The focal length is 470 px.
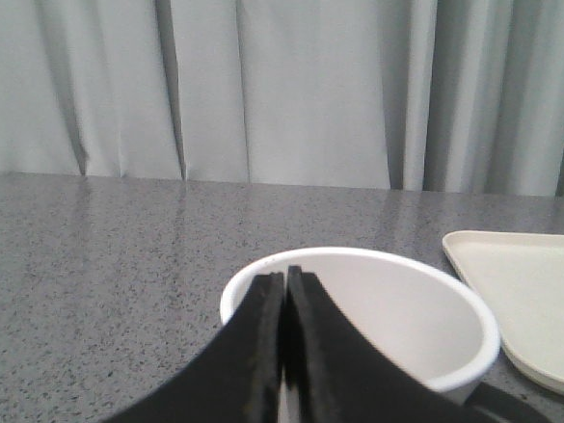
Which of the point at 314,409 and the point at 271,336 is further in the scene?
the point at 271,336

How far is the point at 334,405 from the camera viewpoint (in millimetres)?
63

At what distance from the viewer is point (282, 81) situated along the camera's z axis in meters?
0.613

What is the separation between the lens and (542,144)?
2.004ft

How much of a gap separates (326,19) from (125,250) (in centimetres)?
35.6

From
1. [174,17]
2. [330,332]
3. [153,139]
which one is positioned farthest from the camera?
[153,139]

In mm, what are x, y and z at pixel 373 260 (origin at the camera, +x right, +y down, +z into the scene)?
(41, 22, 212)

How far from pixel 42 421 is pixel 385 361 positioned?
0.217 metres

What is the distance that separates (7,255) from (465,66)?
1.805ft

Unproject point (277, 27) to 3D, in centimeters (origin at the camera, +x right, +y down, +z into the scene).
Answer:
(-0.6, -23.4, 59.4)

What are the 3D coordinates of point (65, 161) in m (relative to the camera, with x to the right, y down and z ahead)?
(-0.298, -0.069, 0.654)

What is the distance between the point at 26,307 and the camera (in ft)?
1.082

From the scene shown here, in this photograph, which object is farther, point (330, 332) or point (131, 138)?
point (131, 138)

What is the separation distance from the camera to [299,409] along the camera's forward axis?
0.084 metres

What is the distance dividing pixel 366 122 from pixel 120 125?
0.324m

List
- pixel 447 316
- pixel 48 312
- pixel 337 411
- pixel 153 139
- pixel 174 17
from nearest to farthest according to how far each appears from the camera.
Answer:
1. pixel 337 411
2. pixel 447 316
3. pixel 48 312
4. pixel 174 17
5. pixel 153 139

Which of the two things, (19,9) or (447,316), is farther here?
(19,9)

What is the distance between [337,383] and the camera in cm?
6.9

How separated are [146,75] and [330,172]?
0.883 ft

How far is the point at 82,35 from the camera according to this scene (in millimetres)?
598

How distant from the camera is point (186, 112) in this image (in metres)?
0.607

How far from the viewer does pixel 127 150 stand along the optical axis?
2.095 ft

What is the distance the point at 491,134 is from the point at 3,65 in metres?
0.653
